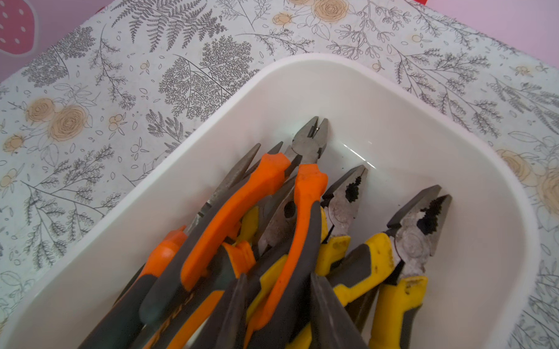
Can you tell how far the spot at pixel 367,3 is from the camera?
A) 23 centimeters
B) 11 centimeters
A) 23 centimeters
The white storage box at 432,119 nearer to the lens than the spot at pixel 121,17?
A) Yes
B) No
A) Yes
In three-dimensional space, how far apart are the white storage box at 432,119 and the spot at pixel 121,17?
A) 35 centimeters
B) 18 centimeters
A) 35 centimeters
Which one is less deep in the scene, the orange-handled pliers at 307,142 or the spot at pixel 117,145?
A) the spot at pixel 117,145
B) the orange-handled pliers at 307,142
B) the orange-handled pliers at 307,142
Give me the range from the camera to the spot at pixel 358,90.
A) 14 centimeters
B) 21 centimeters
A) 14 centimeters
